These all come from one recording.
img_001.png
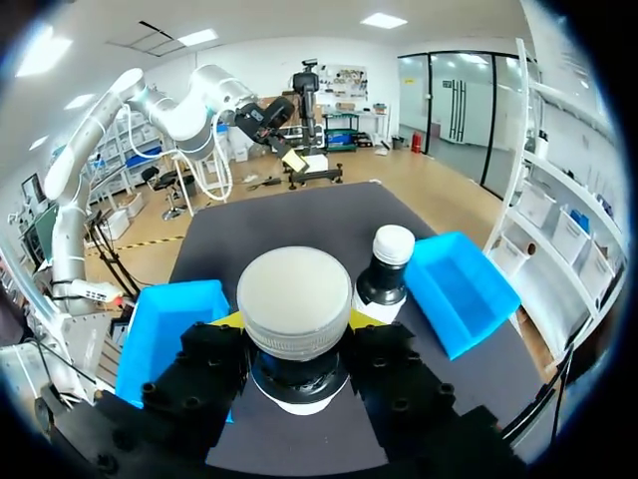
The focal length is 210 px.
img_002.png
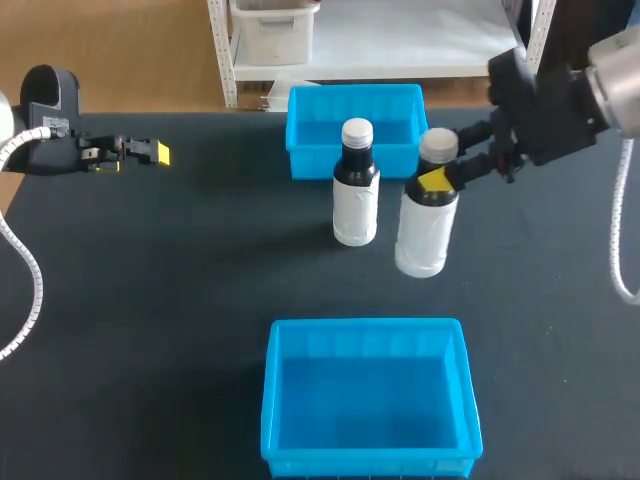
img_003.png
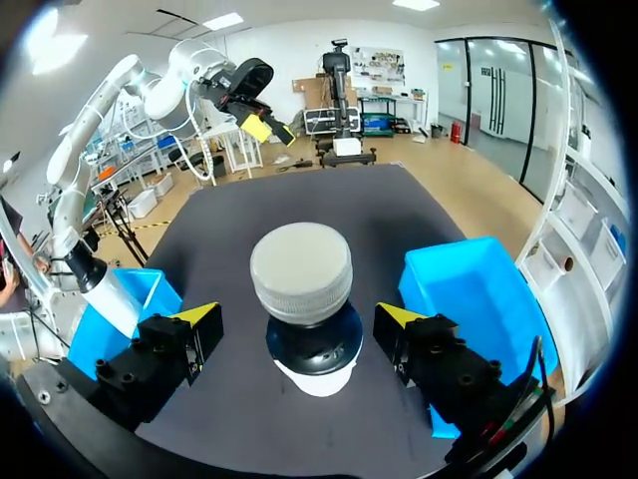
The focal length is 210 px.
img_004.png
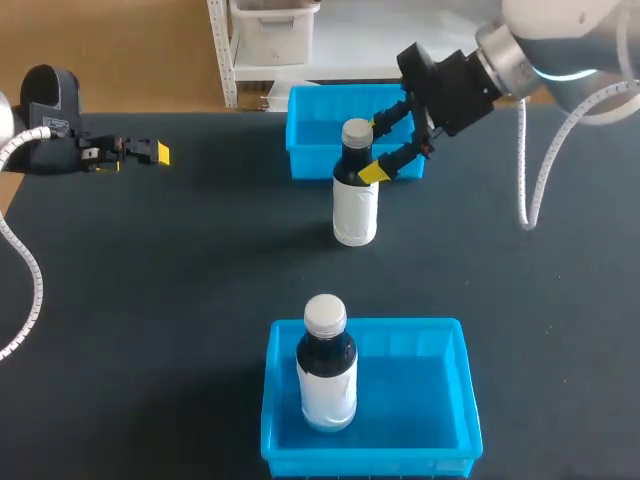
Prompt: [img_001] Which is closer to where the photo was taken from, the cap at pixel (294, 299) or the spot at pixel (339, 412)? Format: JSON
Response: {"answer": "cap at pixel (294, 299)"}

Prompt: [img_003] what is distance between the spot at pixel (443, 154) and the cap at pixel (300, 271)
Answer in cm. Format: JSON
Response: {"answer_cm": 359.9}

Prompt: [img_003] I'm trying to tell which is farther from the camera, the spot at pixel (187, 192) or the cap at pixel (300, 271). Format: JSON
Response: {"answer": "spot at pixel (187, 192)"}

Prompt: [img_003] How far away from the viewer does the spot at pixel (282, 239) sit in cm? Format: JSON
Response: {"answer_cm": 8.7}

